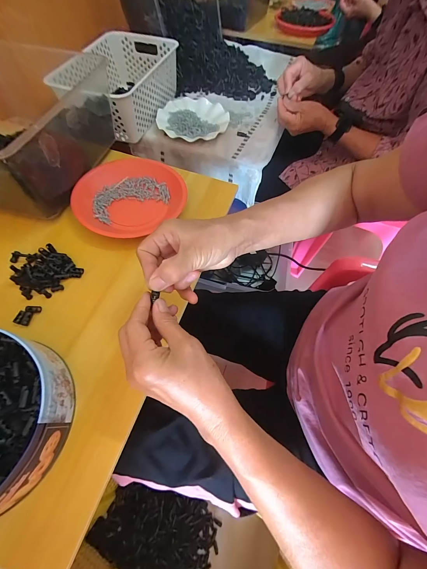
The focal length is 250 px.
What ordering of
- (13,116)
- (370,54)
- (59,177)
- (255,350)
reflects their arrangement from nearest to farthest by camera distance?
(59,177) → (255,350) → (13,116) → (370,54)

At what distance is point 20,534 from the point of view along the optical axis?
23.8 centimetres

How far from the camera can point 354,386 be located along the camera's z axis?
0.233 metres

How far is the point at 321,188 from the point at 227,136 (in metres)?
0.388

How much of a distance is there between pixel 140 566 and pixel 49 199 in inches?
32.27

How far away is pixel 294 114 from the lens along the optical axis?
0.596 m

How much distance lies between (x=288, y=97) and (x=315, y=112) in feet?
0.261

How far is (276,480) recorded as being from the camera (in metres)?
0.208

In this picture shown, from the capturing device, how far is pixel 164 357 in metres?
0.217

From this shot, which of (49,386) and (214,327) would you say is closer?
(49,386)

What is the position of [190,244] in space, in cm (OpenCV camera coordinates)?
(-2.4, -4.2, 25.7)

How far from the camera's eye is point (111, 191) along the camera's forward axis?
1.535 ft

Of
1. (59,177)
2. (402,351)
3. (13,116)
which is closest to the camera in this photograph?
(402,351)

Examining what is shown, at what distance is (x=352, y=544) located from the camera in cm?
19.9

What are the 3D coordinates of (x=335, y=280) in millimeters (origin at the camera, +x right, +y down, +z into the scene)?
(247, -9, 499)

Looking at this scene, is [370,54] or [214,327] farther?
[370,54]

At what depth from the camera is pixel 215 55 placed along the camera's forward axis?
2.518ft

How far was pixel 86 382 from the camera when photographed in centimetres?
31.5

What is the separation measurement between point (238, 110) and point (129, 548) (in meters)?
1.161

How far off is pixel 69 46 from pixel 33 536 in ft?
4.193

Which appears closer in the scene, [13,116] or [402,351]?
[402,351]

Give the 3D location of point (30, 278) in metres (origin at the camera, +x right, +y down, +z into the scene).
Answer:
(-0.270, -0.009, 0.364)
